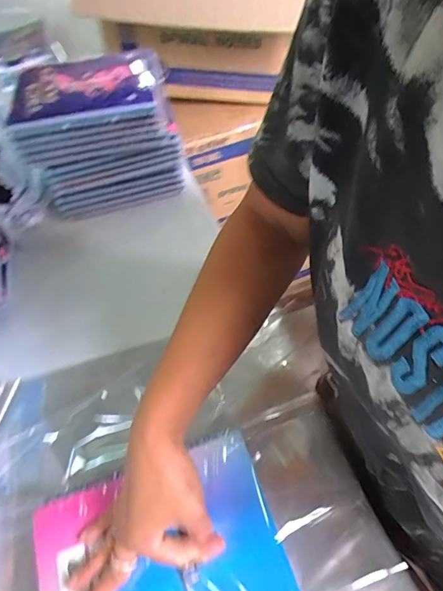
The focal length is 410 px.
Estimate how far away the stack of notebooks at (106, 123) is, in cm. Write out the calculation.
Edges: (13, 146), (169, 105)
True size: about 25.0 cm
Apparent size = sqrt((169 - 13)^2 + (146 - 105)^2) = 161 px
Depth = focal length * true size / apparent size = 410 * 25.0 / 161 = 63.7 cm
